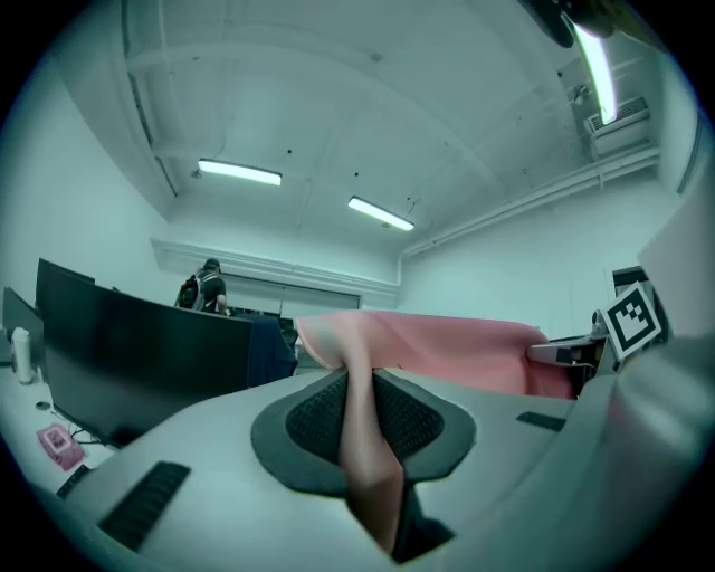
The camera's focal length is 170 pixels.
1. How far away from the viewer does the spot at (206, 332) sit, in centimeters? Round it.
approx. 23 centimeters
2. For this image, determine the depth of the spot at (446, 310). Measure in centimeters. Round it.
approx. 292 centimeters
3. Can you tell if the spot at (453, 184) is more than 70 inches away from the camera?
yes
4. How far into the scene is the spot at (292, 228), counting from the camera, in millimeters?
approx. 3325 millimeters
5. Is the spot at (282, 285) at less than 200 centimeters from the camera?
no
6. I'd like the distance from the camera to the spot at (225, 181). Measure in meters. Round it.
approx. 2.38 meters
